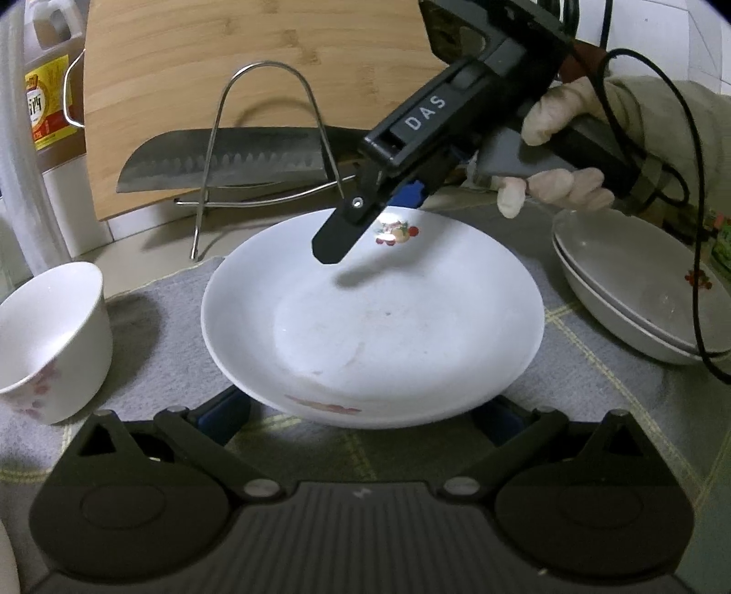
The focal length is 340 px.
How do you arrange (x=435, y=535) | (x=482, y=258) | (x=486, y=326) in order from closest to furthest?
1. (x=435, y=535)
2. (x=486, y=326)
3. (x=482, y=258)

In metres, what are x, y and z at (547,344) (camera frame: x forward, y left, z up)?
(0.180, -0.110, -0.022)

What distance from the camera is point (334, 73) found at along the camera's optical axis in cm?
25.1

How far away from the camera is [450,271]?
0.657 feet

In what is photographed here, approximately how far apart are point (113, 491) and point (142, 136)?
26.6 cm

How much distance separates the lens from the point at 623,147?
0.441 ft

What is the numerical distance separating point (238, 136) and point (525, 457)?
26.9cm

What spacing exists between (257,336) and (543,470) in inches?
5.56

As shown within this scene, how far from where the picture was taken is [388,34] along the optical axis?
0.254 metres

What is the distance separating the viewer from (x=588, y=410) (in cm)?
14.3

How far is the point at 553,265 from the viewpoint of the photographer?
247 millimetres

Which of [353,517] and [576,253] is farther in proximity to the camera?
[576,253]

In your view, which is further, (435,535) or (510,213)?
(510,213)

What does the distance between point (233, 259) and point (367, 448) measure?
0.404 feet

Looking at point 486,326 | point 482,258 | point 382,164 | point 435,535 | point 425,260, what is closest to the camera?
point 435,535

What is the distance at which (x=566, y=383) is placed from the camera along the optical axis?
0.158 m

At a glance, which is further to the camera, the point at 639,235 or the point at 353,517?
the point at 639,235

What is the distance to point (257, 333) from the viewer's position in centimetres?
16.7

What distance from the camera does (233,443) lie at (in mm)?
136

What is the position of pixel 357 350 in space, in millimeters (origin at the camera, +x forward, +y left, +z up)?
(168, 2, -21)

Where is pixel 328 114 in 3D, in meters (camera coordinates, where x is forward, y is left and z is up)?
(0.262, 0.029, 0.167)

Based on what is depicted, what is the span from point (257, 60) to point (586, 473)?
324 millimetres

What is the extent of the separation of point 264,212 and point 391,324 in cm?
21.1
